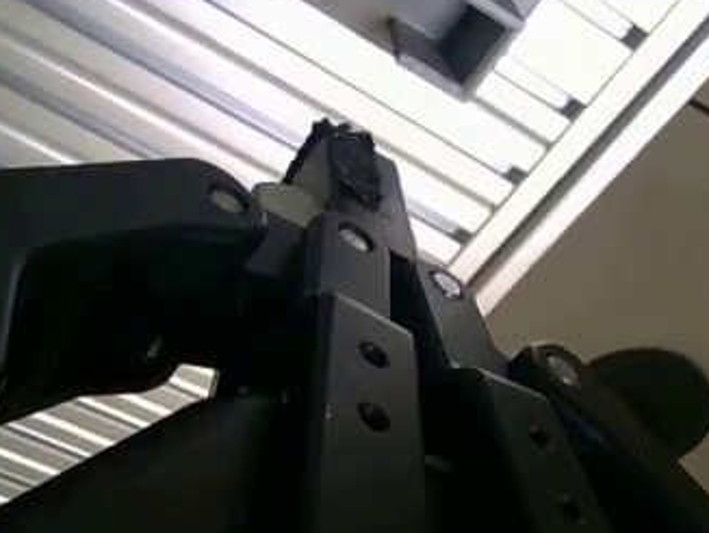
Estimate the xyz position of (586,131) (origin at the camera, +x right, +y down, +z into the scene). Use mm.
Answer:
(104, -61, 386)

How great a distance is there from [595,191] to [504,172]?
0.04 metres

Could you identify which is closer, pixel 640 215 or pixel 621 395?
pixel 640 215

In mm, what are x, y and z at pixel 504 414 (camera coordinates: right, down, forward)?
(16, 16, 93)

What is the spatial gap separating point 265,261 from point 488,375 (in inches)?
1.25

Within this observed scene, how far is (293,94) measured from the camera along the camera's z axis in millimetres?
367

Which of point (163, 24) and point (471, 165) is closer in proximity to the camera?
point (163, 24)

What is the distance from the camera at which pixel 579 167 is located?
1.308 feet

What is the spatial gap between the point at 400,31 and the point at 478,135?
0.07 m

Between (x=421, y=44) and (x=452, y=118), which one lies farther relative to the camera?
(x=452, y=118)

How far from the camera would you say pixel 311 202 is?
13.5 cm

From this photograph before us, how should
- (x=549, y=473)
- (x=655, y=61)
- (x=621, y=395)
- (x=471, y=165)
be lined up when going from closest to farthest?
(x=549, y=473), (x=655, y=61), (x=471, y=165), (x=621, y=395)

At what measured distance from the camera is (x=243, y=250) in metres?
0.11

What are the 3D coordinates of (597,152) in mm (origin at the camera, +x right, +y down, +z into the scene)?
(110, -52, 392)

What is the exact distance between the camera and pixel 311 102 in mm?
370

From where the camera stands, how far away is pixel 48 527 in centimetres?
6.4

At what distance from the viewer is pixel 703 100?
126.0 centimetres

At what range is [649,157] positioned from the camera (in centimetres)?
130.9

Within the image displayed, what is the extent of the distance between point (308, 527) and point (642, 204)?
138.0 centimetres

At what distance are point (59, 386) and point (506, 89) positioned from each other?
1.006 feet

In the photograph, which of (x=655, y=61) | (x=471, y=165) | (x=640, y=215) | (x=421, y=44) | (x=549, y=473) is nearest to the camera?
(x=549, y=473)

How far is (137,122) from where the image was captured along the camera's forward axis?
0.37 meters

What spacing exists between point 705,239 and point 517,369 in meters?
1.42
